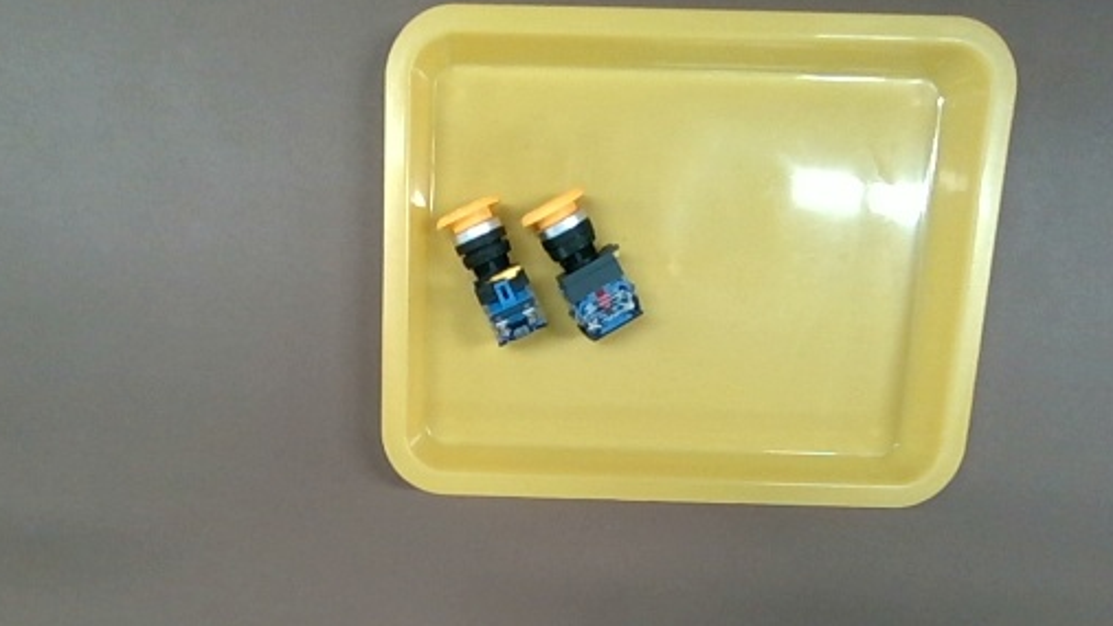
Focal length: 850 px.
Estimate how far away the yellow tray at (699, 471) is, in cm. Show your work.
True size ≈ 33.6 cm
Edge pixels: (382, 247), (990, 264)
Apparent size = √((990 - 382)² + (264 - 247)²) = 608 px
Depth = focal length · true size / apparent size = 850 · 33.6 / 608 = 47.0 cm
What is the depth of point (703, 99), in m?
0.473
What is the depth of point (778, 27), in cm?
44.2
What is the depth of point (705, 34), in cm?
44.4
